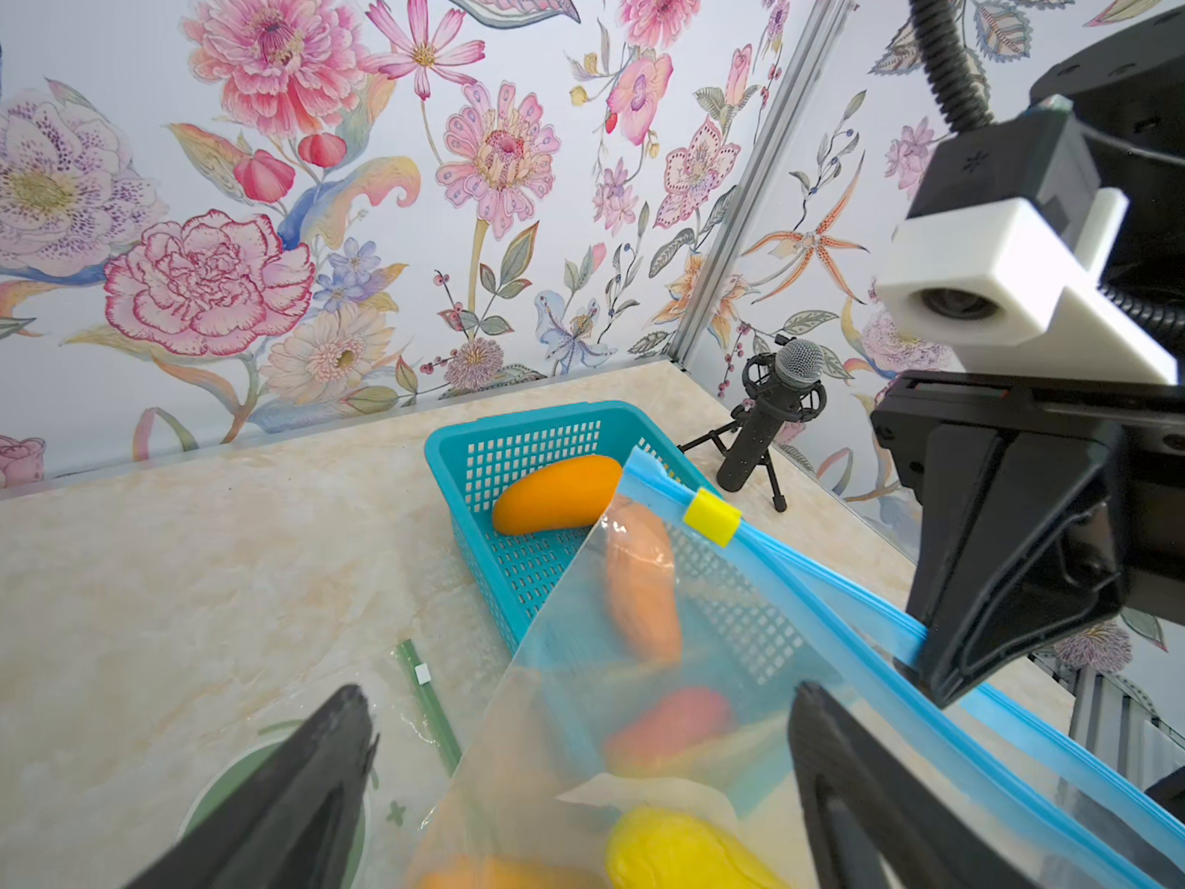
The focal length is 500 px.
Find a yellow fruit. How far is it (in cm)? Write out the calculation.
Position in the image: (556, 498)
Opposite edges: (553, 464), (561, 528)
Size in pixels = √((561 − 553)² + (528 − 464)²) = 64 px
Physical size ≈ 6.0 cm
Distance = focal length × physical size / size in pixels = 500 × 6.0 / 64 = 46.9 cm
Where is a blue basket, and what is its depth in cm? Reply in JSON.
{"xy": [482, 453], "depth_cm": 48.5}
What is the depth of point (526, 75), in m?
0.515
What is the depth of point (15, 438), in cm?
41.1
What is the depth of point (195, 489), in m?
0.458
